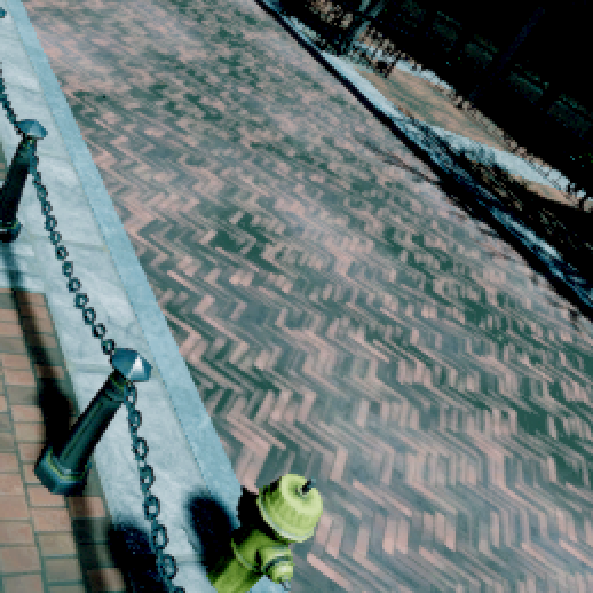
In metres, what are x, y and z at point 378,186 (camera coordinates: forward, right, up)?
(10.75, 1.08, 1.58)

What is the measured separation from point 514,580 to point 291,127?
714 centimetres

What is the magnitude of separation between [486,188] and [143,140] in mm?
7353

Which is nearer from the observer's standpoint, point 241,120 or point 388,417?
point 388,417

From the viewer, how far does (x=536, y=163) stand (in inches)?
695

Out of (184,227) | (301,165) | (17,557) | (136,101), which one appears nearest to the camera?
(17,557)

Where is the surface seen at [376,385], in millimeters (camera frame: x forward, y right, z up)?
(6377, 600, -715)

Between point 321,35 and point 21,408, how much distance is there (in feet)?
49.8

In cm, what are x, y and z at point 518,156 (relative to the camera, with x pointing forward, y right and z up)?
(1722, 465, 311)

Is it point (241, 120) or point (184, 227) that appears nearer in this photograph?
point (184, 227)

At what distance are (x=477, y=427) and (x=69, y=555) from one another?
4.27m

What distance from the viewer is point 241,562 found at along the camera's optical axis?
3.55 m

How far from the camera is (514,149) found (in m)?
17.3

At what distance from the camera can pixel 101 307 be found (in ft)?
15.8

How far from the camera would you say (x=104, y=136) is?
7.23 m

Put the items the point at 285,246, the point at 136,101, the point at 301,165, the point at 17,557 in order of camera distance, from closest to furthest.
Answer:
the point at 17,557 < the point at 285,246 < the point at 136,101 < the point at 301,165

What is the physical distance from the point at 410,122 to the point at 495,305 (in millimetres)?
6158

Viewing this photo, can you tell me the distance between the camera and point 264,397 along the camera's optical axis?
536cm

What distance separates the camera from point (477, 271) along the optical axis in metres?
10.1

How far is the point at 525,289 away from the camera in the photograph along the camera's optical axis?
1050 cm

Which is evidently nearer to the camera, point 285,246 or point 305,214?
point 285,246

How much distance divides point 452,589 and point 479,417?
2.21 m

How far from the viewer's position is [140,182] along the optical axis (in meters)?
6.89
